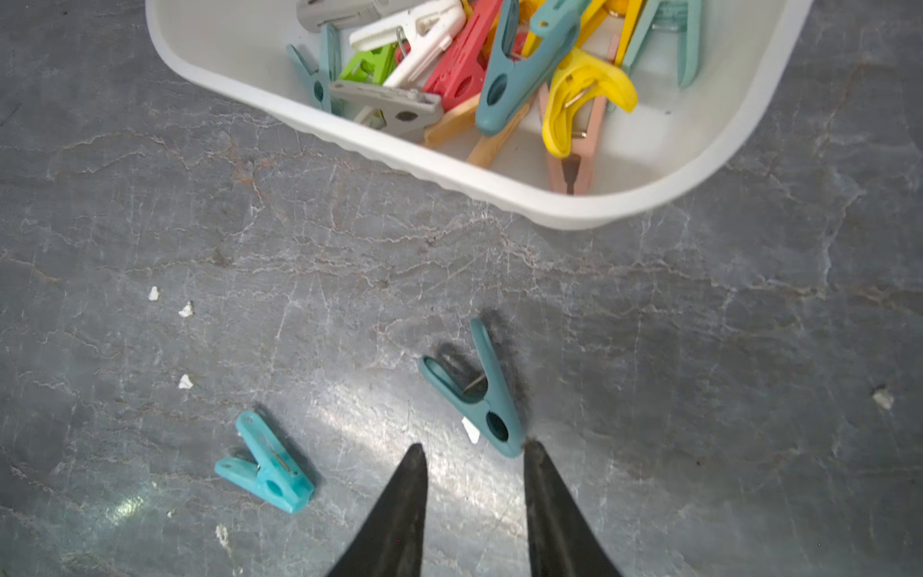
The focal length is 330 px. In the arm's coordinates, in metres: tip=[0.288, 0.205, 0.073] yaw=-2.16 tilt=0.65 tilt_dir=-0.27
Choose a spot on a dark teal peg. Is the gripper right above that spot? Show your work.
Dark teal peg: at (502, 402)
Going straight down, the gripper lands at: (495, 422)
Offset right in the picture ≈ 0.003 m
Offset up in the picture ≈ 0.008 m
Picture right, in the arm's axes = (cos(yaw), sin(yaw)) = (cos(-2.16), sin(-2.16)) = (-0.556, -0.831)
Picture up, in the arm's axes = (-sin(yaw), cos(yaw)) = (0.831, -0.556)
Move = offset right × picture right + offset up × picture up = 0.003 × (-0.556, -0.831) + 0.008 × (0.831, -0.556) = (0.005, -0.007) m
Goal = tip + move = (0.288, 0.205) + (0.005, -0.007) = (0.293, 0.198) m
Distance to move = √(0.005² + (-0.007)²) = 0.009 m
Lined up (within 0.02 m)? 0.009 < 0.02, so yes
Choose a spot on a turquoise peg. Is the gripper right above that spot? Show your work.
Turquoise peg: at (267, 467)
Going straight down, the gripper lands at: (495, 422)
Offset right in the picture ≈ -0.119 m
Offset up in the picture ≈ -0.029 m
Picture right, in the arm's axes = (cos(yaw), sin(yaw)) = (cos(-2.16), sin(-2.16)) = (-0.556, -0.831)
Picture up, in the arm's axes = (-sin(yaw), cos(yaw)) = (0.831, -0.556)
Move = offset right × picture right + offset up × picture up = -0.119 × (-0.556, -0.831) + (-0.029) × (0.831, -0.556) = (0.042, 0.115) m
Goal = tip + move = (0.288, 0.205) + (0.042, 0.115) = (0.330, 0.320) m
Distance to move = √(0.042² + 0.115²) = 0.122 m
Lined up (within 0.02 m)? 0.122 ≥ 0.02, so no
